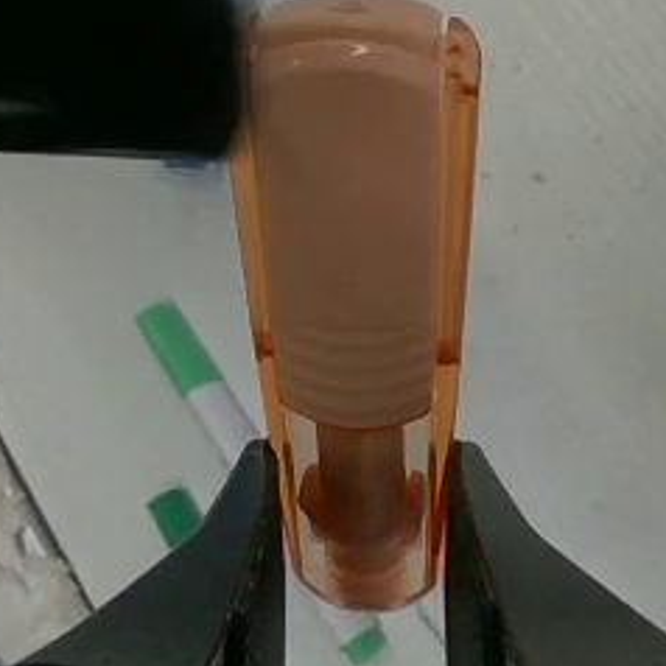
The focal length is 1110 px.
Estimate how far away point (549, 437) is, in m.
0.308
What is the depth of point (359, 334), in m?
0.121
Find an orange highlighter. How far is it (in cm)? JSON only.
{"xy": [351, 166], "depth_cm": 11.0}
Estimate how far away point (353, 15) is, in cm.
10.4
